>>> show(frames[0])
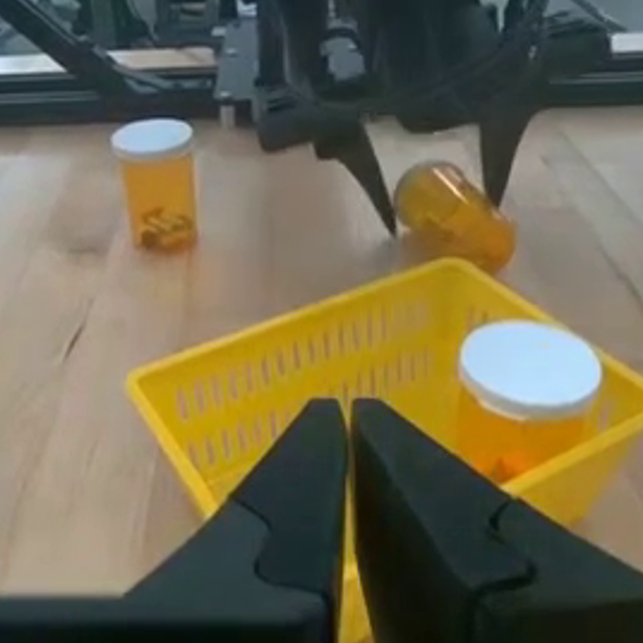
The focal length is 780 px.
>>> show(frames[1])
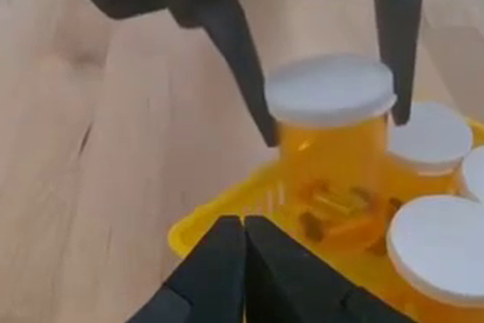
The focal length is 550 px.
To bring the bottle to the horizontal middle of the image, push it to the left.
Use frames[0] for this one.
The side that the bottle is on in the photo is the right.
